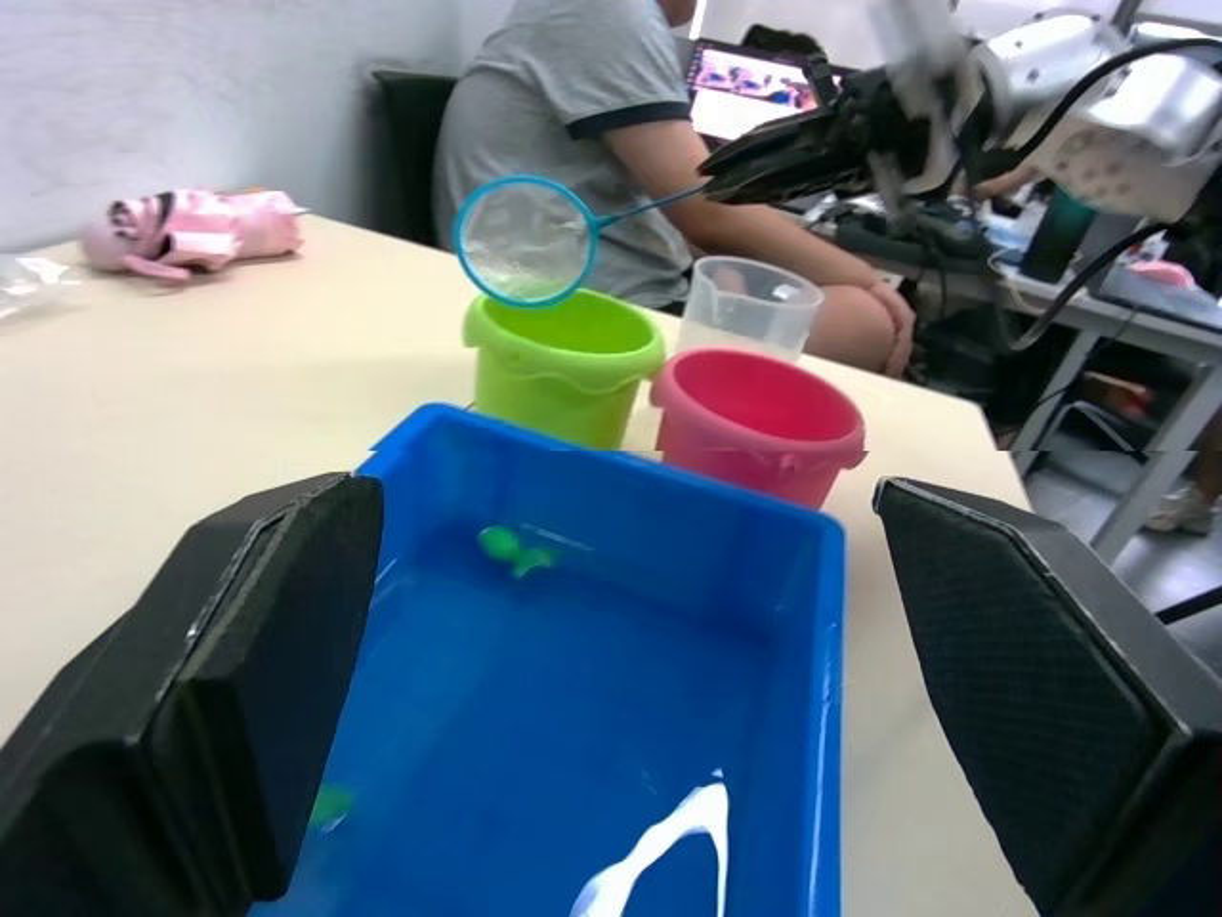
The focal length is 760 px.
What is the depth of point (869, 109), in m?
0.36
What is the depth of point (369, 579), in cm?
9.7
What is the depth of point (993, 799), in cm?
7.6
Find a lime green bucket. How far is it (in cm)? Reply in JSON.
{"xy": [562, 367], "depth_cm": 41.1}
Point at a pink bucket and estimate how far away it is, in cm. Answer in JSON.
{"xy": [736, 444], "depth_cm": 37.6}
